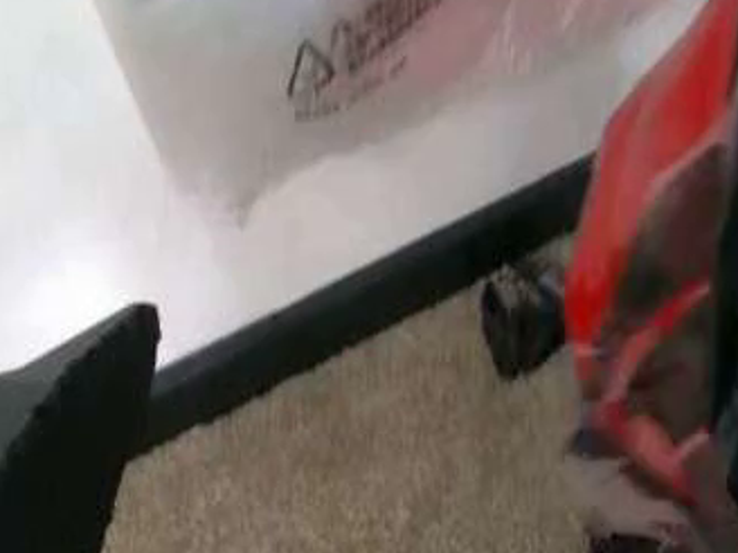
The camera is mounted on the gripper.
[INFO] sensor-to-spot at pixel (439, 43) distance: 28.3cm
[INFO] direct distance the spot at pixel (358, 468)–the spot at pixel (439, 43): 23.0cm
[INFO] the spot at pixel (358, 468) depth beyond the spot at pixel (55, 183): 12.5cm
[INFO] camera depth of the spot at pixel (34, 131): 30.6cm
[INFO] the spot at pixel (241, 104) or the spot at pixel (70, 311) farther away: the spot at pixel (70, 311)
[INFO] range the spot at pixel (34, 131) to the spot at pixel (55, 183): 2.3cm
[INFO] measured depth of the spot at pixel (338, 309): 46.1cm
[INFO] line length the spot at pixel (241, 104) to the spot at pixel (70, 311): 16.6cm
